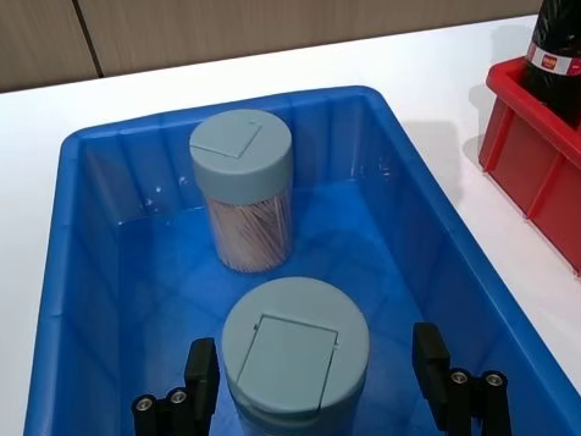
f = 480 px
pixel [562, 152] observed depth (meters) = 0.250
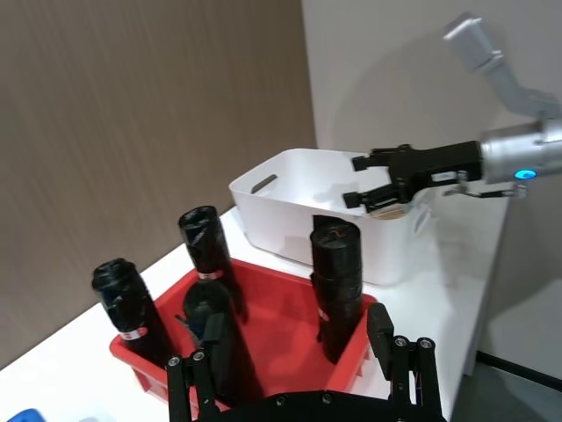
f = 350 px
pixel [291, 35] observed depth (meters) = 0.819
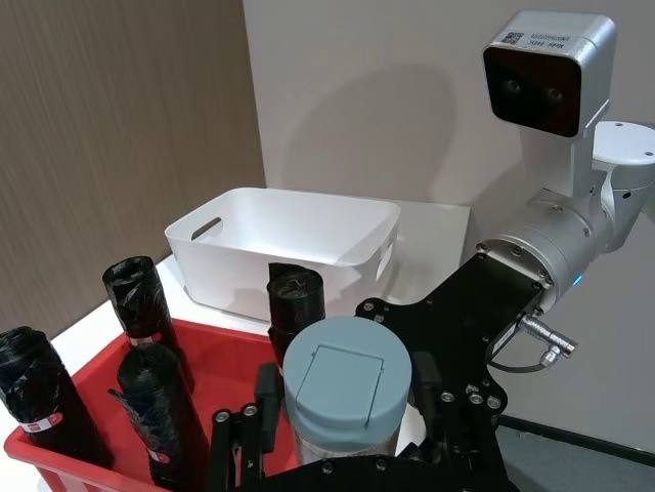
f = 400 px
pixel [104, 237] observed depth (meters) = 0.601
